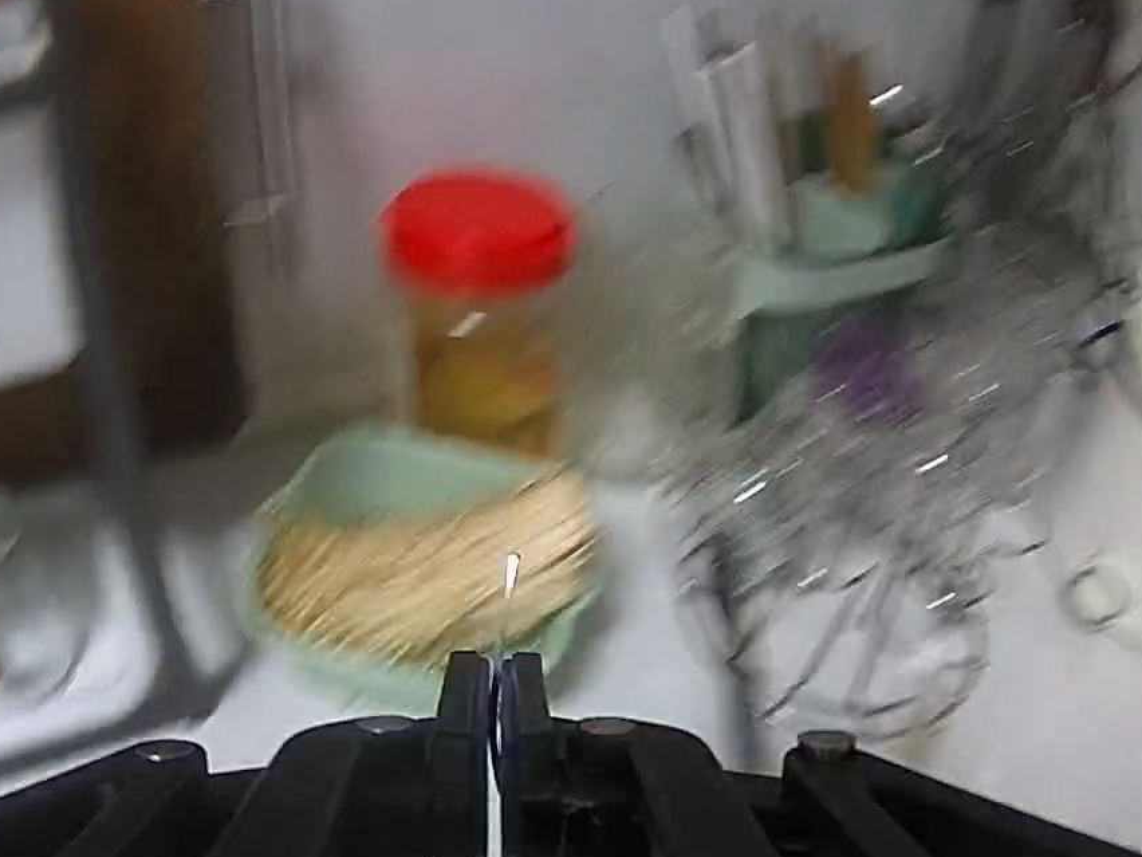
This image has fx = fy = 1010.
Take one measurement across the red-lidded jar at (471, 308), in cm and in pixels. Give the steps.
True size: about 13.3 cm
Endpoints: (458, 437), (485, 170)
Size in the image = sqrt((485 - 458)^2 + (437 - 170)^2) = 268 px
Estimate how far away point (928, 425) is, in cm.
47.5
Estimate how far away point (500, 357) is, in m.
0.480
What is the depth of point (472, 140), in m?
0.510
